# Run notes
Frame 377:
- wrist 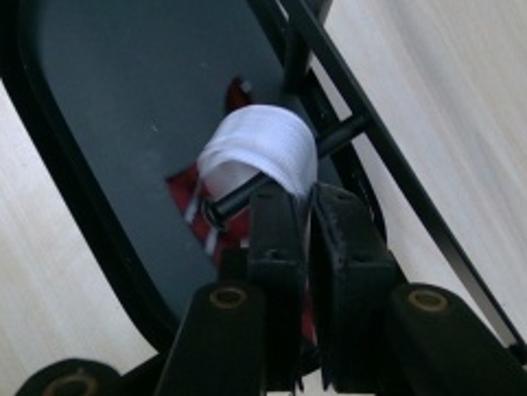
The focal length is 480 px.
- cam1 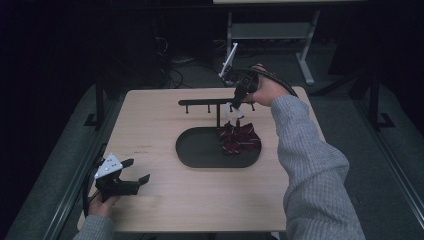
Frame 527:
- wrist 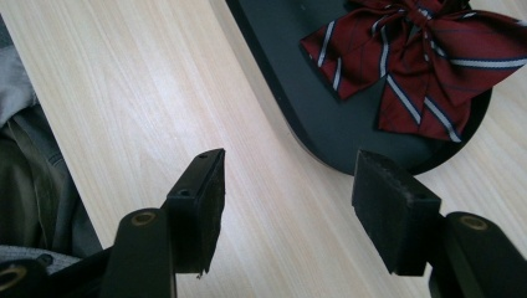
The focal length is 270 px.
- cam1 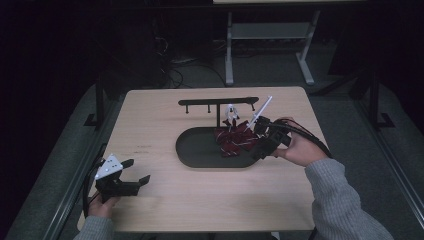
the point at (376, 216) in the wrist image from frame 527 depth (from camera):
86 mm
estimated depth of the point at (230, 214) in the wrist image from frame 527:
230 mm
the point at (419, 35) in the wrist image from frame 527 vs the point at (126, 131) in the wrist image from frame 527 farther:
the point at (126, 131) in the wrist image from frame 527
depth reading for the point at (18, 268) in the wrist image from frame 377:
292 mm
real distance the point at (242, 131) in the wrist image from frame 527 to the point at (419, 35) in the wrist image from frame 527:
149 mm
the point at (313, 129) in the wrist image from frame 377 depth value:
280 mm
